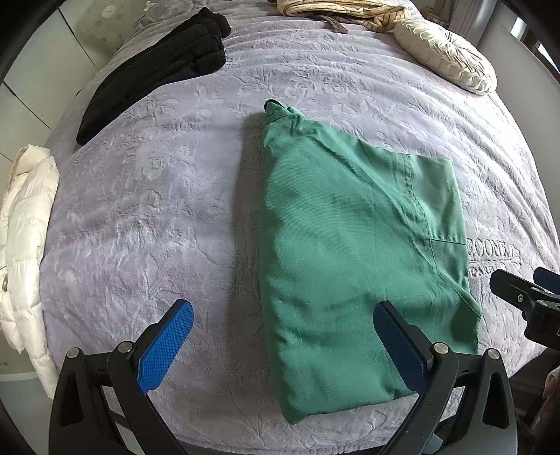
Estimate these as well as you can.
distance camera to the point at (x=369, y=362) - 6.8 in
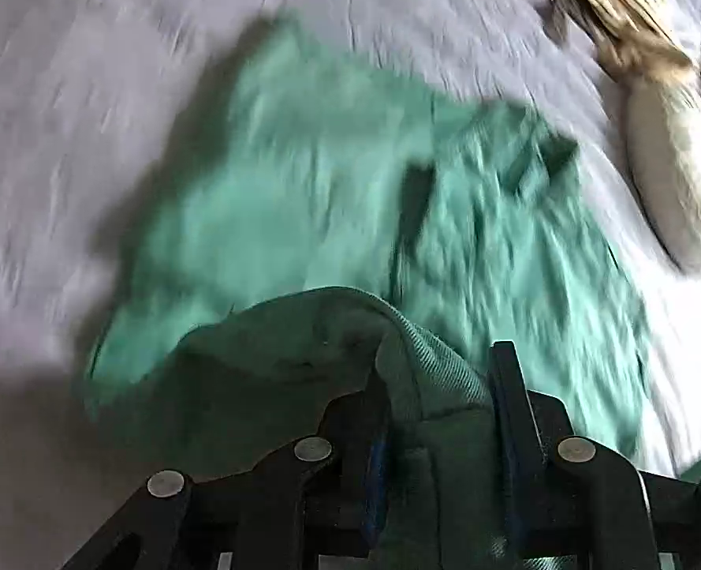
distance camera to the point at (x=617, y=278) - 18.8 in
